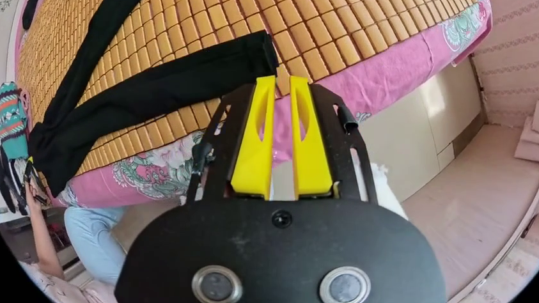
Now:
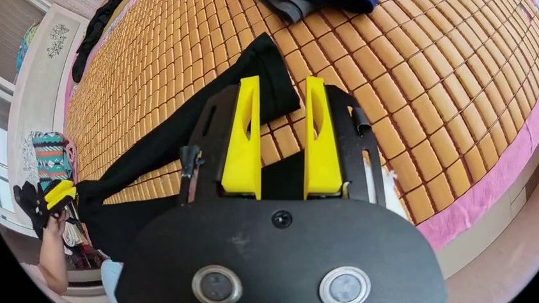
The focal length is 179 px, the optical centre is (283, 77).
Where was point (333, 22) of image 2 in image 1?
out of view
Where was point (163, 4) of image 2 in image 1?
out of view
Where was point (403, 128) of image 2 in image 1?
[300, 7]
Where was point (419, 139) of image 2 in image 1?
[312, 15]
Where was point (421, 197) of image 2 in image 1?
[315, 59]
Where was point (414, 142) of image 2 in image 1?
[309, 17]
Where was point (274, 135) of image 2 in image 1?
[208, 11]
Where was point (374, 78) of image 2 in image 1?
out of view
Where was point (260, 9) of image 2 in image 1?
out of view
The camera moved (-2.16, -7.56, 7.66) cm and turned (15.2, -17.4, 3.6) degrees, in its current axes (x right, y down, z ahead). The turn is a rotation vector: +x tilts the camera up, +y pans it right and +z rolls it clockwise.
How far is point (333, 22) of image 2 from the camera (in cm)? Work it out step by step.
Same point in image 1: out of view, so can't triangulate
Depth ≈ 18.7 cm
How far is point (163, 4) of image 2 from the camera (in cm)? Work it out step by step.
Same point in image 1: out of view, so can't triangulate
Depth ≈ 36.7 cm
